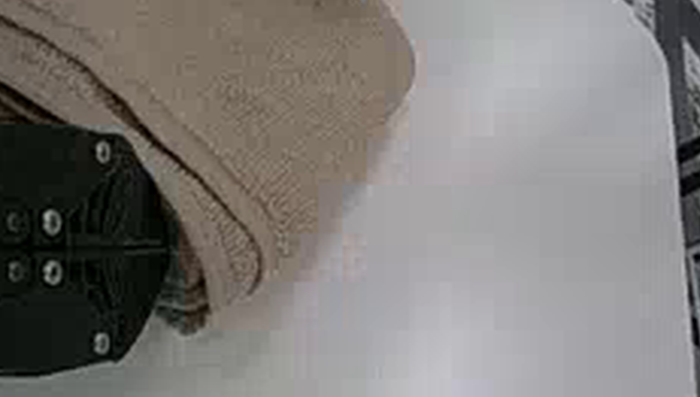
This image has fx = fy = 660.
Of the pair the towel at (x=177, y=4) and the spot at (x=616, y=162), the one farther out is the spot at (x=616, y=162).
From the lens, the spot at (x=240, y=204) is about 23.1 centimetres away.
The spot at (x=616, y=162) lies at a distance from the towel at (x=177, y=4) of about 36.4 centimetres.
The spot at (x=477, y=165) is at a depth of 37.4 centimetres.
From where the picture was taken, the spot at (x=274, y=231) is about 24.1 centimetres away.
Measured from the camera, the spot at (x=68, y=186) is 17.2 centimetres away.
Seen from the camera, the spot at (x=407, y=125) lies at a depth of 34.8 centimetres.
